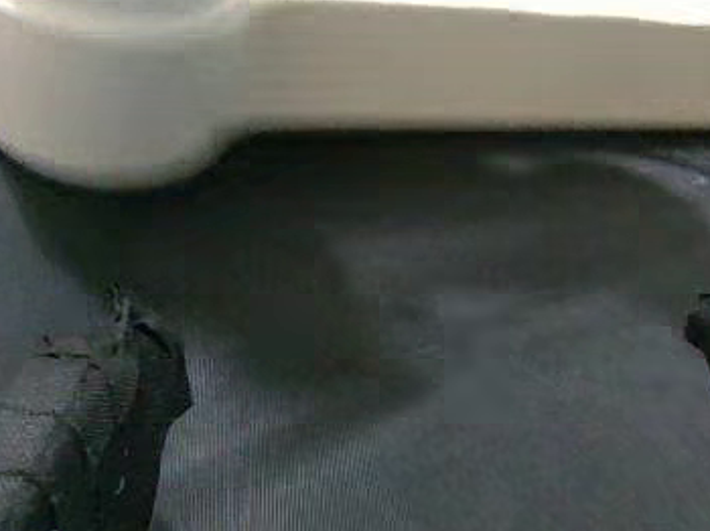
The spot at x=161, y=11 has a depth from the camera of 141 millimetres.
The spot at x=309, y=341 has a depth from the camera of 153 millimetres.
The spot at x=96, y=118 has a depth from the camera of 152 millimetres.
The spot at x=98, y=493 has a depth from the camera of 77 millimetres.
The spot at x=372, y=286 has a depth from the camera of 167 millimetres.
